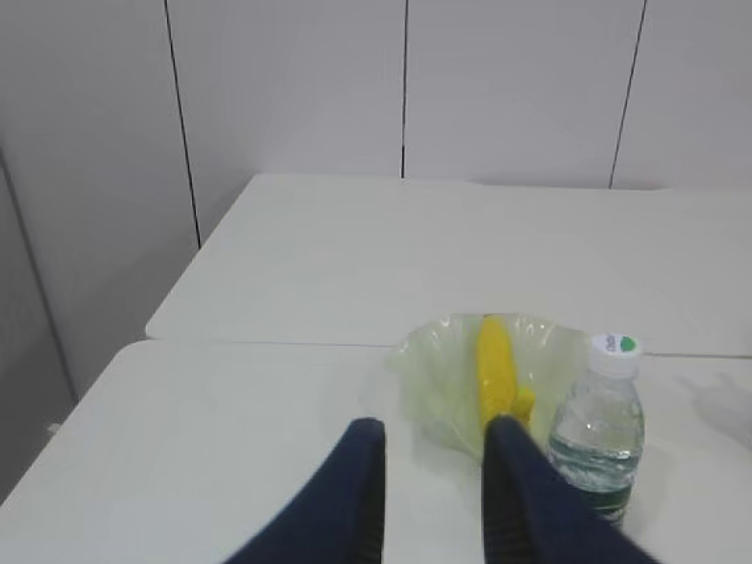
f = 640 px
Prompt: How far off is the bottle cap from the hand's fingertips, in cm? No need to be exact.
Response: 29

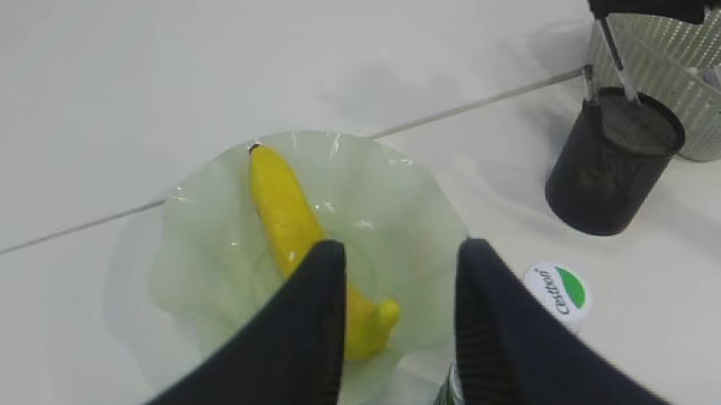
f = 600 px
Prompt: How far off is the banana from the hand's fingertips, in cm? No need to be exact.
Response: 33

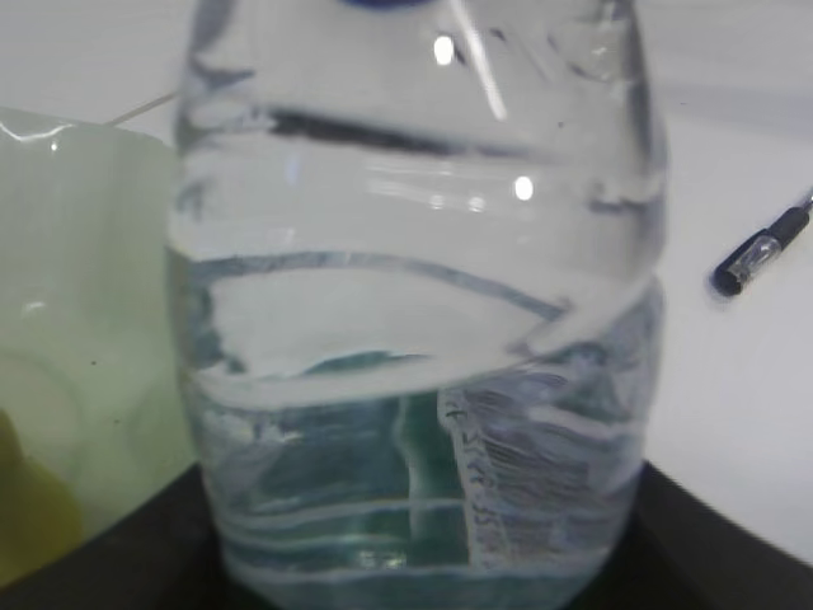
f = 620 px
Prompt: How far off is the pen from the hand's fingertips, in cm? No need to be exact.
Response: 20

